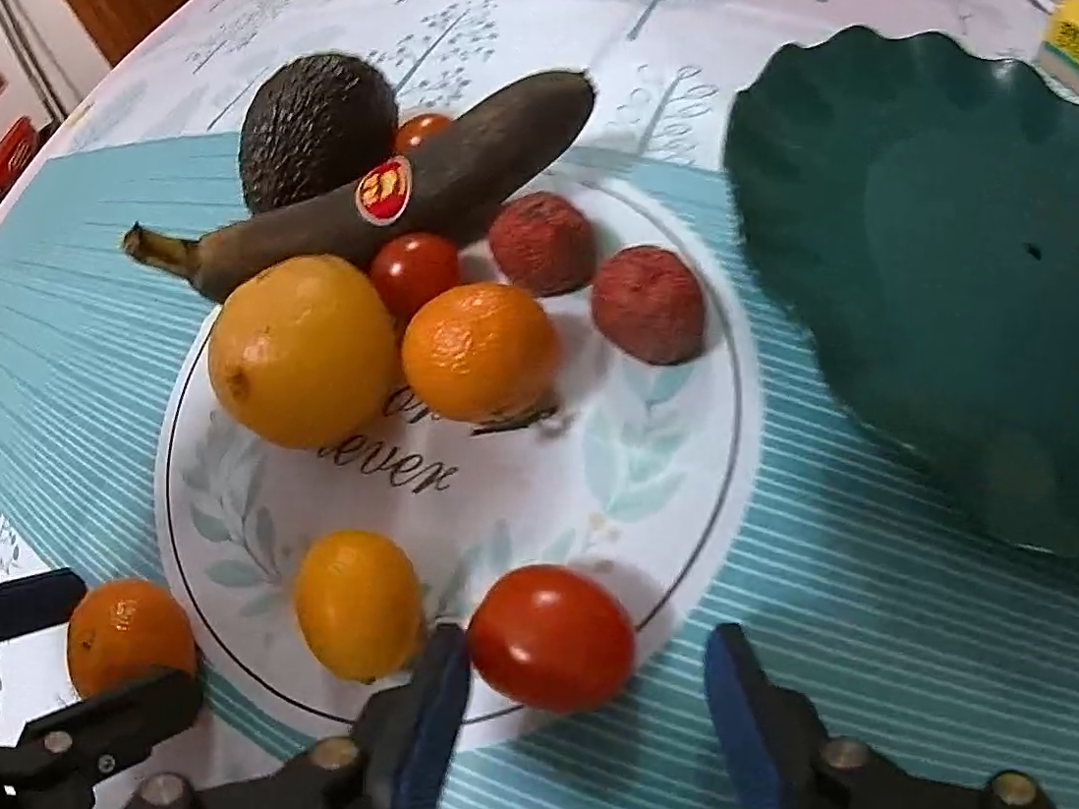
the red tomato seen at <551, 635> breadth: 0.036 m.
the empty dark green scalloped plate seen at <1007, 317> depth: 0.154 m.
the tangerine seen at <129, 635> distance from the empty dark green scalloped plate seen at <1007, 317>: 0.277 m.
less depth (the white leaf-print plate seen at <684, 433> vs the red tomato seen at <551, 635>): The red tomato.
